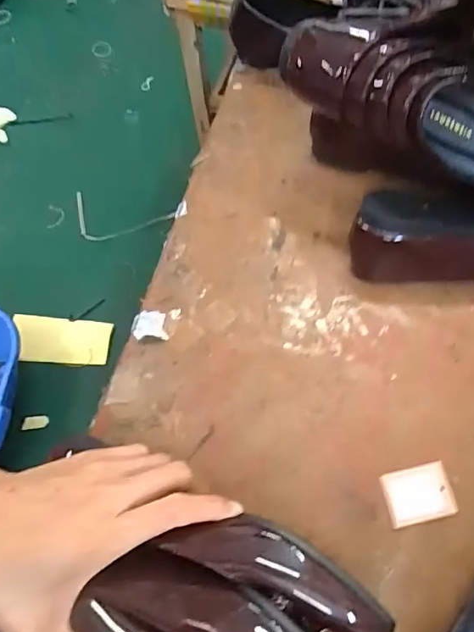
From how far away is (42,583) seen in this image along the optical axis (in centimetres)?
25.9

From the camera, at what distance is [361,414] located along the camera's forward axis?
381 millimetres

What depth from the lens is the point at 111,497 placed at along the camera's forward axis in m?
0.276

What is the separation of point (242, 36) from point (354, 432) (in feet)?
1.434

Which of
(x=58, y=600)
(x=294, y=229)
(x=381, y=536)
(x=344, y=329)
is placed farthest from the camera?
(x=294, y=229)

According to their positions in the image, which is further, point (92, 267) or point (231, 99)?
point (92, 267)

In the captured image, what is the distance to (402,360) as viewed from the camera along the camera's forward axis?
395 millimetres

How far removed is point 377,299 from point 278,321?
0.093m

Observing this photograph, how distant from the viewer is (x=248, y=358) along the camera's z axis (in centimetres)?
41.8

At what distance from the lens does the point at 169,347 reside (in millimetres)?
428

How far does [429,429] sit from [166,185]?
1640 mm

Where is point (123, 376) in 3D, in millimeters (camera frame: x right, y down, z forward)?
(-94, 53, 423)

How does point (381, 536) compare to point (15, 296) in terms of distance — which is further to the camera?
point (15, 296)

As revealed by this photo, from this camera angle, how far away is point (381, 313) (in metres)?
0.417

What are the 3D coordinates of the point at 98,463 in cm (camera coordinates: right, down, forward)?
(-8.1, 9.0, 29.8)

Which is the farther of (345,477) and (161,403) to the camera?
(161,403)

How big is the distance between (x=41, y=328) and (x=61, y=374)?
0.126 m

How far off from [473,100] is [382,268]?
148 mm

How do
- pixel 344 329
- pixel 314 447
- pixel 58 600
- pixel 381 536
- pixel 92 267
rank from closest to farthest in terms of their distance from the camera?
1. pixel 58 600
2. pixel 381 536
3. pixel 314 447
4. pixel 344 329
5. pixel 92 267

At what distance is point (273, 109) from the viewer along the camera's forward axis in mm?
538

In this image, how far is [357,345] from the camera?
0.410m

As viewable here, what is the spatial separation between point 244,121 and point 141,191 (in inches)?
55.45

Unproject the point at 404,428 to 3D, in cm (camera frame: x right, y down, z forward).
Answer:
(13.9, 9.3, 37.1)
